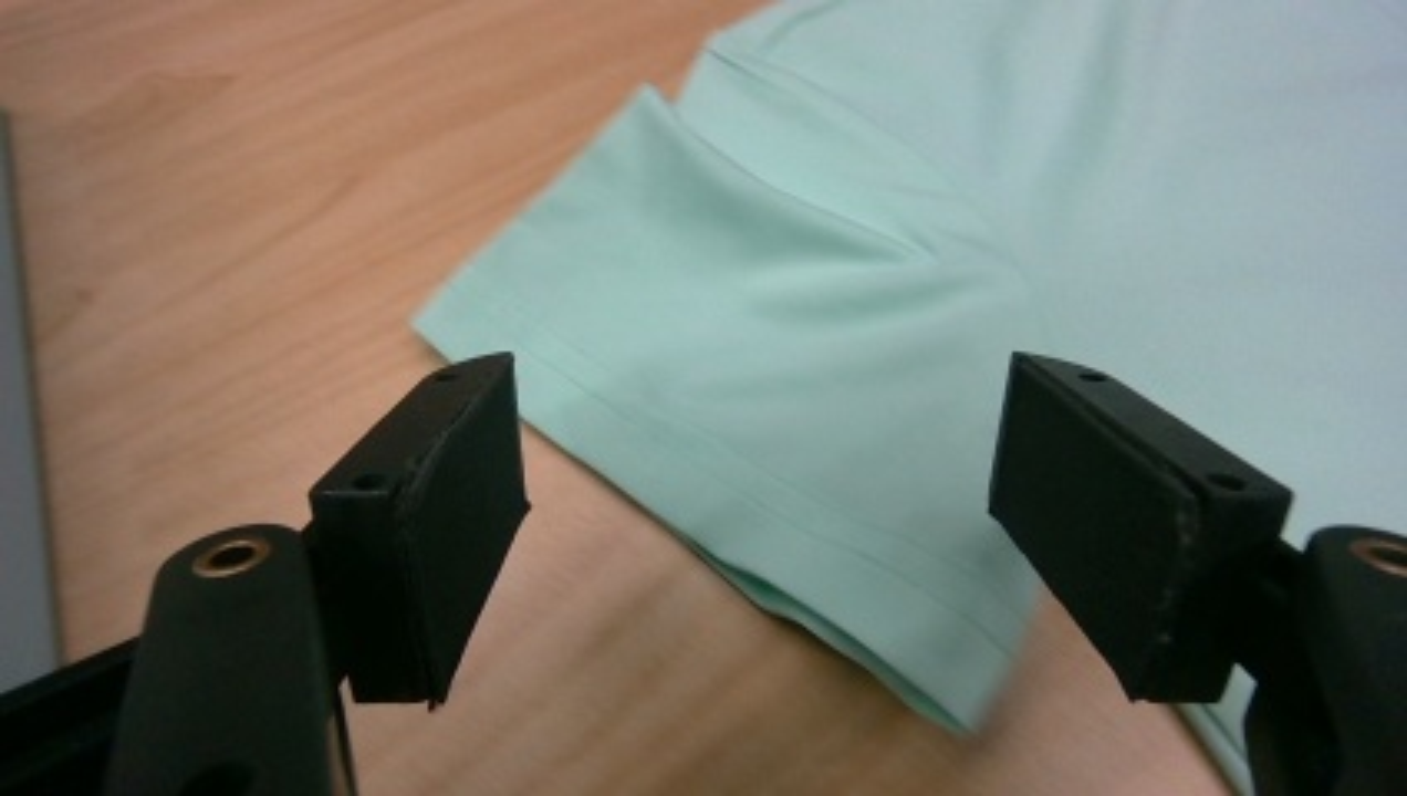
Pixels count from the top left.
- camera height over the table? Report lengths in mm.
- 123 mm
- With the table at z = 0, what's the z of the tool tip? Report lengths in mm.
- 25 mm
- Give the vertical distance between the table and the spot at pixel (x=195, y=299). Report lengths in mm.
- 0 mm
